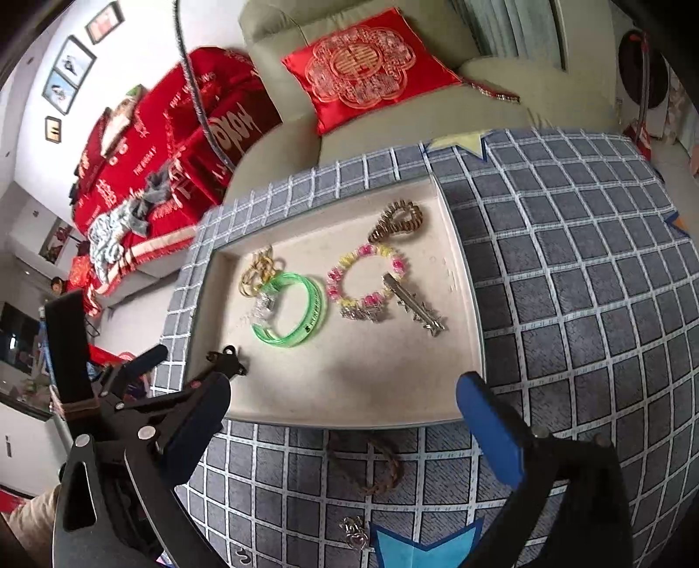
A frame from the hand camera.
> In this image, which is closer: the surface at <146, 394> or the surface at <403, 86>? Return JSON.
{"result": "surface at <403, 86>"}
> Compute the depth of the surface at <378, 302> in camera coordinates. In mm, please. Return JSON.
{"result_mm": 223}
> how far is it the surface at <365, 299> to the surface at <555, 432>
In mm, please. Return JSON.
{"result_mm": 189}
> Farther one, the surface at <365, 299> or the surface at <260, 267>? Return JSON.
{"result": "surface at <260, 267>"}
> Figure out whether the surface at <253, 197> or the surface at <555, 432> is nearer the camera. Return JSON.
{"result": "surface at <555, 432>"}
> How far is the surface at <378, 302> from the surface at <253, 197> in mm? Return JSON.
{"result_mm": 311}
